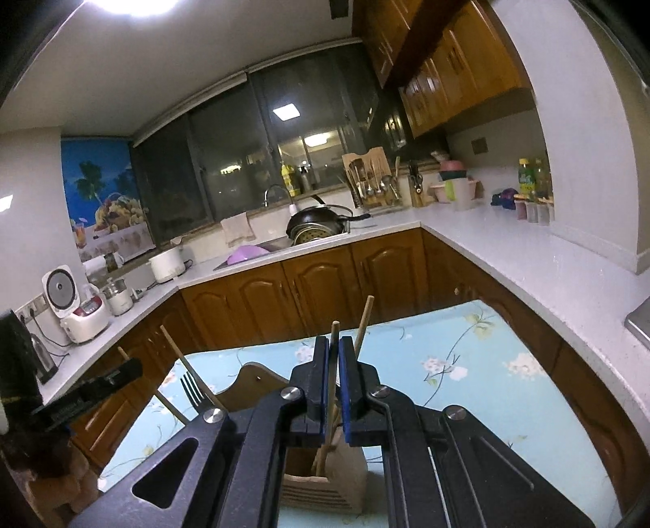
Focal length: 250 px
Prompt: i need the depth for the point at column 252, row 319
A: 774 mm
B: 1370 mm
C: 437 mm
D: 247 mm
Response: B

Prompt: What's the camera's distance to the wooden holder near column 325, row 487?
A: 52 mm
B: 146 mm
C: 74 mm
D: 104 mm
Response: B

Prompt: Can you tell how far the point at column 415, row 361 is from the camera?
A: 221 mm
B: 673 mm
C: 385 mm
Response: C

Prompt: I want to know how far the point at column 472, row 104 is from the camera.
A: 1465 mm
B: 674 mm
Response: B

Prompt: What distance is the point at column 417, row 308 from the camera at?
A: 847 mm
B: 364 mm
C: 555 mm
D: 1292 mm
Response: D

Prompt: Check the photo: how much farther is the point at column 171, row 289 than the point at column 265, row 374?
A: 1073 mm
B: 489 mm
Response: A

